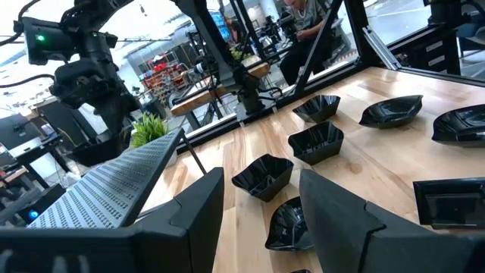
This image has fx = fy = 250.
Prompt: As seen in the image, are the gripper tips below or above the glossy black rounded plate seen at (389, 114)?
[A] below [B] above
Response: [A] below

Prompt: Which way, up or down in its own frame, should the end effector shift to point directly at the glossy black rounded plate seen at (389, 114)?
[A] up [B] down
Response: [B] down

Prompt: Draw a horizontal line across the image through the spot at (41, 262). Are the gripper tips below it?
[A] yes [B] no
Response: [B] no

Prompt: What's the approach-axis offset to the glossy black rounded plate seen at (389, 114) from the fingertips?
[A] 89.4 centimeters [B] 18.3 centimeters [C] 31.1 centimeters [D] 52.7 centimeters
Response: [C] 31.1 centimeters

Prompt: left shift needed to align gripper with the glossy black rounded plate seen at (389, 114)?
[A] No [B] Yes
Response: [A] No

